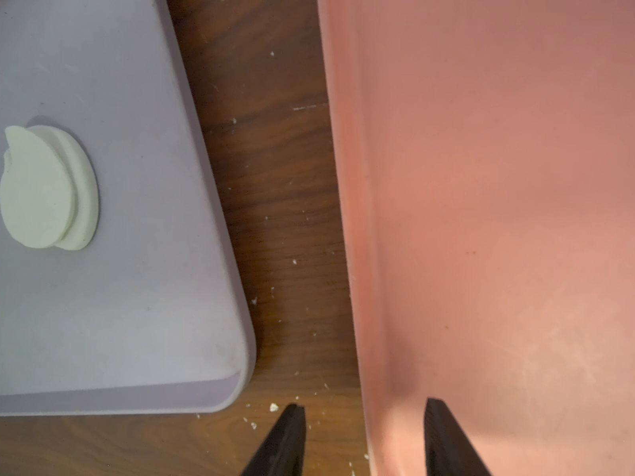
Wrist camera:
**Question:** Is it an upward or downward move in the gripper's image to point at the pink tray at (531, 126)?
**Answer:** up

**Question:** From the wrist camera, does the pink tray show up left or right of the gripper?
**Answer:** right

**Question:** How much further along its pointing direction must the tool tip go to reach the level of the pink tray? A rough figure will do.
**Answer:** about 3 centimeters

